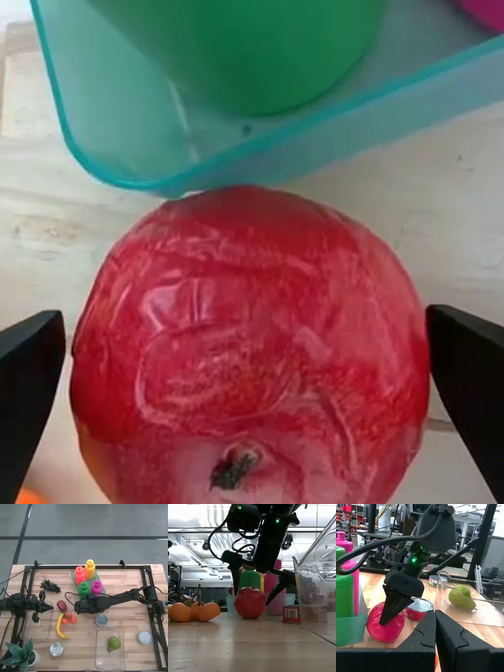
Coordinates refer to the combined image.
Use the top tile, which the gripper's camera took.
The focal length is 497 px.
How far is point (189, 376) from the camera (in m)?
0.076
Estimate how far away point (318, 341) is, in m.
0.077
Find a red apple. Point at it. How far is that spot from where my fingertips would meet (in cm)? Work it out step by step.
Where the fingertips would meet: at (256, 338), depth ~ 10.9 cm
Red apple: at (250, 360), depth ~ 7.6 cm
Forward = object depth - fingertip depth = 7.6 - 10.9 = -3.3 cm
Right of the fingertips ~ -0.4 cm
Down from the fingertips ~ -0.2 cm
Total distance = sqrt(forward**2 + right**2 + down**2) = sqrt((-3.3)**2 + (-0.4)**2 + (-0.2)**2) = 3.3 cm
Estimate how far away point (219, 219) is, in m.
0.087
